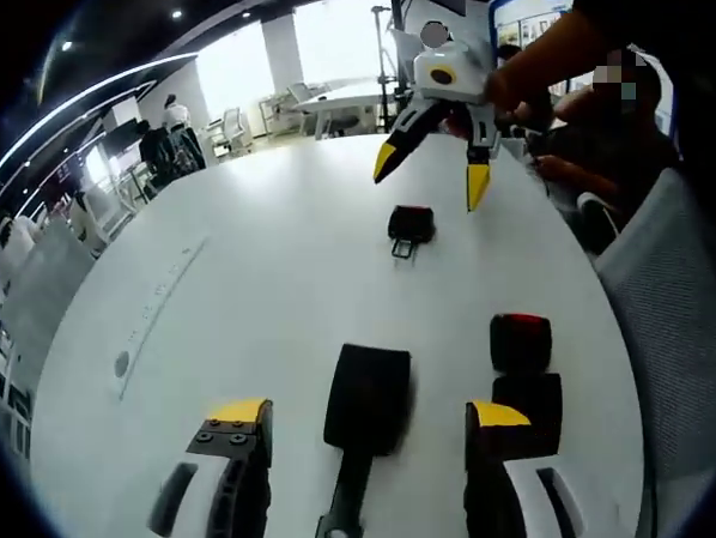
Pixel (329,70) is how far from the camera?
Roughly 3.240 m.

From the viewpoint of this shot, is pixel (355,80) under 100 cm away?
No.

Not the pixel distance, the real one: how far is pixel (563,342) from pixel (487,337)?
Roughly 0.082 m.

